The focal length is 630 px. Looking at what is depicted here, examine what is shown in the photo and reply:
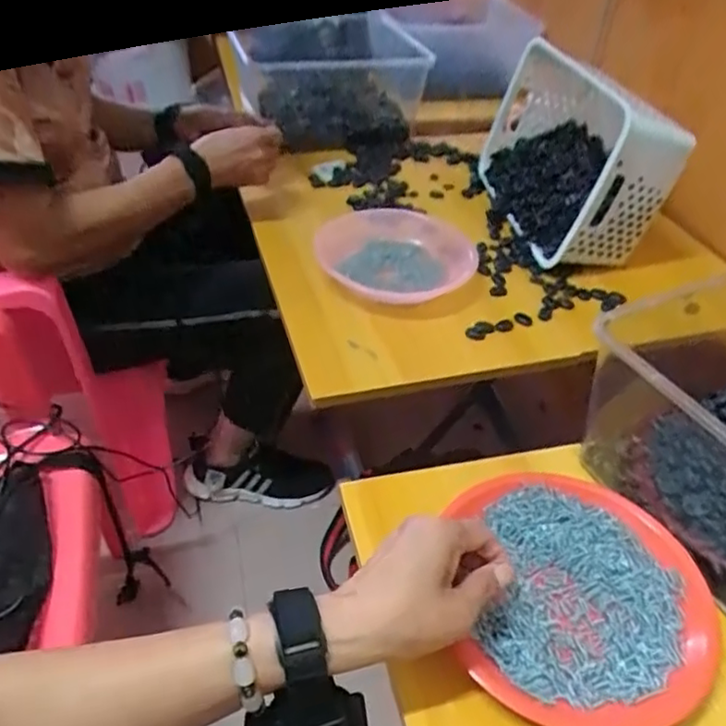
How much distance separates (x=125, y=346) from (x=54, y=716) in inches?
26.35

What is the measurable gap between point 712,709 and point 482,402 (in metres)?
0.91

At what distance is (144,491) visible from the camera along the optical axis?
0.93 meters

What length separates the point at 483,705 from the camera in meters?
0.40

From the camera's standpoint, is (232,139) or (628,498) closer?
(628,498)

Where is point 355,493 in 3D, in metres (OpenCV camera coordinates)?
(-0.007, 0.112, 0.544)

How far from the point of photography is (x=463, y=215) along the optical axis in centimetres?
89.7

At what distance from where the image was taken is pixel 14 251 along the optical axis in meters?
0.70

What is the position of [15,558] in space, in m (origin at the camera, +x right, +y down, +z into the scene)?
(-0.353, 0.198, 0.644)

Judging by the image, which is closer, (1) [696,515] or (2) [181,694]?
(2) [181,694]

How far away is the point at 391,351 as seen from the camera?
73.0 centimetres

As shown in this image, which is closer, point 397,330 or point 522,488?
point 522,488

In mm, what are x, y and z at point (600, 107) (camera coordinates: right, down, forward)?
(330, -354, 879)

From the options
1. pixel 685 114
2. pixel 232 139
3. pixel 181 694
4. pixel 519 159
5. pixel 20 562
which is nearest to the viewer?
pixel 181 694

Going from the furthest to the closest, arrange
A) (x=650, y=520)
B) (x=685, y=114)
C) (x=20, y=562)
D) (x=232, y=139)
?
(x=685, y=114) → (x=232, y=139) → (x=20, y=562) → (x=650, y=520)

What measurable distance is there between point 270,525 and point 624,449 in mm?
675

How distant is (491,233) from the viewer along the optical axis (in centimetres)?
86.8

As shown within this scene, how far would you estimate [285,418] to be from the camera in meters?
1.07

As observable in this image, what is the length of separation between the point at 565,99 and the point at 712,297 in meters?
0.37

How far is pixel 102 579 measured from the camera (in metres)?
0.97

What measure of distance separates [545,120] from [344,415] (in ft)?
1.80

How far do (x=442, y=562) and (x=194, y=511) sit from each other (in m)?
0.82

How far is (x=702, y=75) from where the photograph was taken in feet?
3.08
